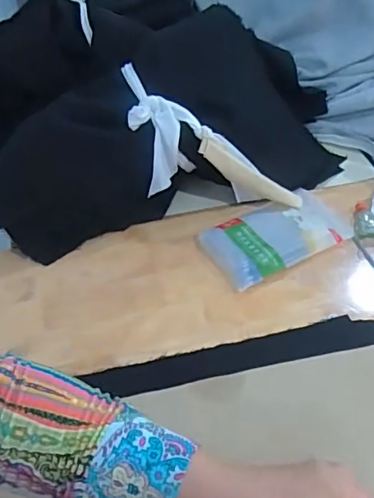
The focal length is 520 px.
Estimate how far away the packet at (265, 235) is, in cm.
65.6
